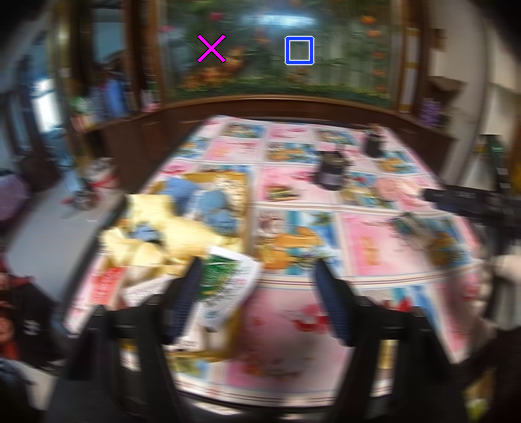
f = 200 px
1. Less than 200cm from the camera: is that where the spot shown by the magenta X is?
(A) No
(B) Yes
B
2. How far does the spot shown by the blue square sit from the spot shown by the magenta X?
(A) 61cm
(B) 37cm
A
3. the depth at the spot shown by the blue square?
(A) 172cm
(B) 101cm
B
